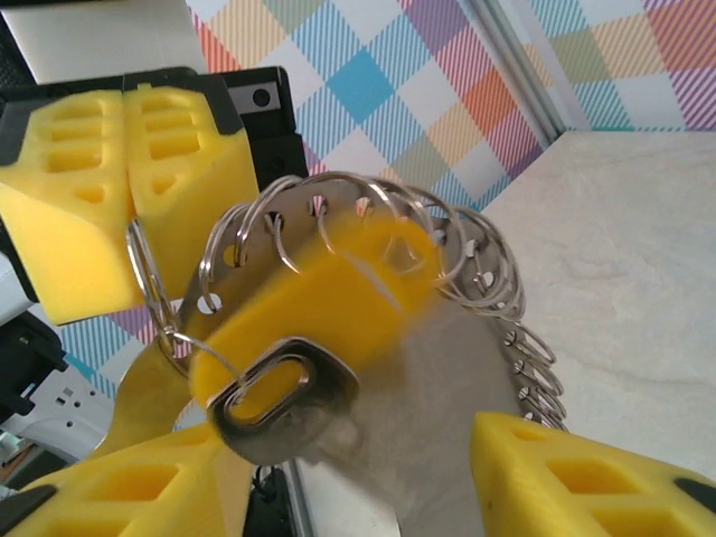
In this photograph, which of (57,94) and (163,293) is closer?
(163,293)

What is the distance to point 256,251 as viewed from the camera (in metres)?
0.08

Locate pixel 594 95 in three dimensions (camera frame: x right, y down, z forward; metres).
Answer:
(0.392, -0.283, 0.706)

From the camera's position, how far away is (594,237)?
56.1cm

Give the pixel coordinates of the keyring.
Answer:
(480,269)

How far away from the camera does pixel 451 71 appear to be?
30.13 inches

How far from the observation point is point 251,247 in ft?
0.27

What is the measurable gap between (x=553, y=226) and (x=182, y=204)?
2.104 ft

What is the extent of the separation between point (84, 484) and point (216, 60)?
0.70 meters

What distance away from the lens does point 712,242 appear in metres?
0.45

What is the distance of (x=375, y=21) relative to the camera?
0.71 metres

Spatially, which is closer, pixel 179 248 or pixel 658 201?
pixel 179 248

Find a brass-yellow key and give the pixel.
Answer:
(336, 297)

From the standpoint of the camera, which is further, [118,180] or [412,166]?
[412,166]

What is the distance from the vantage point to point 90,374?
737 millimetres

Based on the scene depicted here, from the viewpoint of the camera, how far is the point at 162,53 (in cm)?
14.1

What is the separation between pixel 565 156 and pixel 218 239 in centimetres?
78.5

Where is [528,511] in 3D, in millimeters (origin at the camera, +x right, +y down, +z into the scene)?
(26, 35, 64)

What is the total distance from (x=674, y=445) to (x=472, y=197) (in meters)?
0.58
